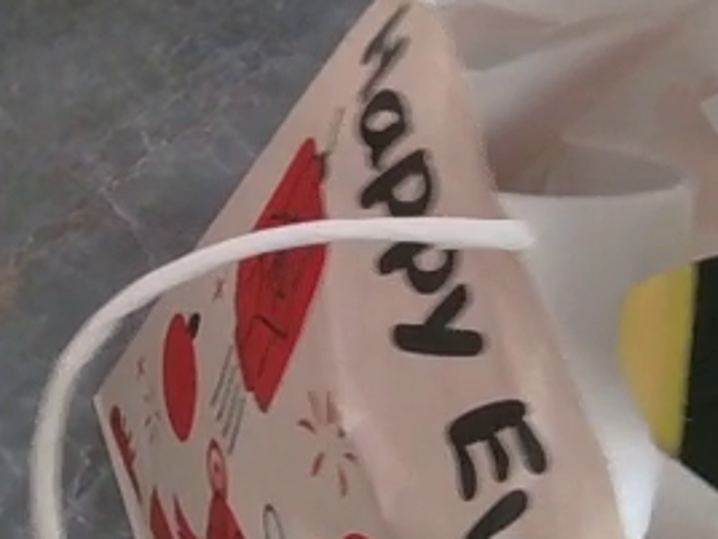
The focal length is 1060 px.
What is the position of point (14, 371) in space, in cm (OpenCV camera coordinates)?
(-12.9, 3.8, 38.9)

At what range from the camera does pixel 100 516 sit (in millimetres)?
378

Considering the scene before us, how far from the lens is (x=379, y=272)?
195 millimetres

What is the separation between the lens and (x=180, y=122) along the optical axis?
0.469m

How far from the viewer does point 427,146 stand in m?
0.185

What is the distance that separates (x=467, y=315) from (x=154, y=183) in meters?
0.296

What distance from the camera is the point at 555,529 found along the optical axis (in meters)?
0.163

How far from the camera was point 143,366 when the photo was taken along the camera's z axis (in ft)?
1.101

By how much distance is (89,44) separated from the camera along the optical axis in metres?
0.468

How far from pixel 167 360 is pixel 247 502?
0.063m

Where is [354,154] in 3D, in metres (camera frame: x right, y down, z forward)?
(-0.001, -0.022, 0.204)

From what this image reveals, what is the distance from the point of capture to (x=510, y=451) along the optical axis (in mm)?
171

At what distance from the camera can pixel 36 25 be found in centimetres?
46.1

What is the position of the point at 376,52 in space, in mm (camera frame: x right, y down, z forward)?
(3, -42, 204)
